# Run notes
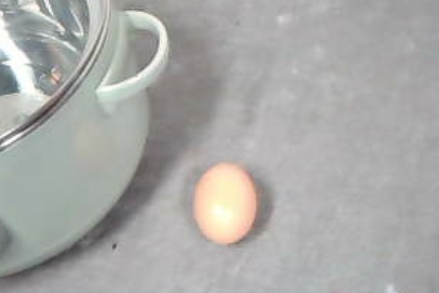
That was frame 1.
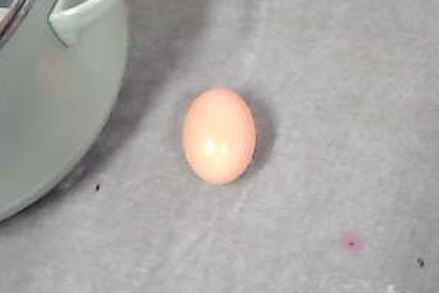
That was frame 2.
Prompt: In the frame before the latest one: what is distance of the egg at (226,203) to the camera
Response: ~43.5 centimetres.

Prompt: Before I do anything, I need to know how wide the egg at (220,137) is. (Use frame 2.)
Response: ~4.2 centimetres.

